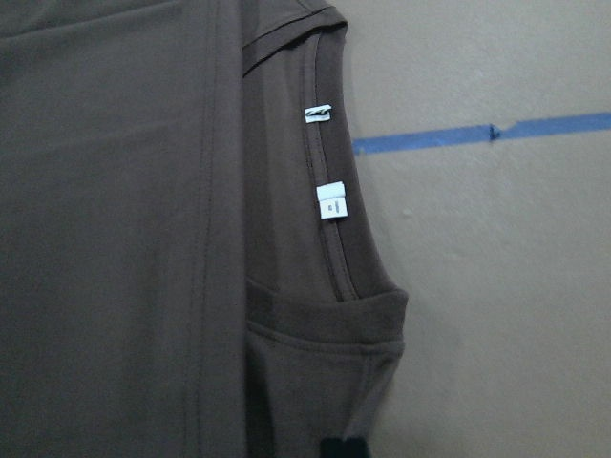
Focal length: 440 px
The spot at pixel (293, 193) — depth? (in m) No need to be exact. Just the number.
0.24
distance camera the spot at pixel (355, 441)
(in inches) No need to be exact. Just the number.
7
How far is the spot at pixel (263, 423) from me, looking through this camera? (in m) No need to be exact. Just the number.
0.19
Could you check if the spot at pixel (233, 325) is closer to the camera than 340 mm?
yes
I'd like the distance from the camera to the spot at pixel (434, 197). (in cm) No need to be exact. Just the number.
22
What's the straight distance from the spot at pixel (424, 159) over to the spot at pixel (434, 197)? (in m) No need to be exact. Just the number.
0.02
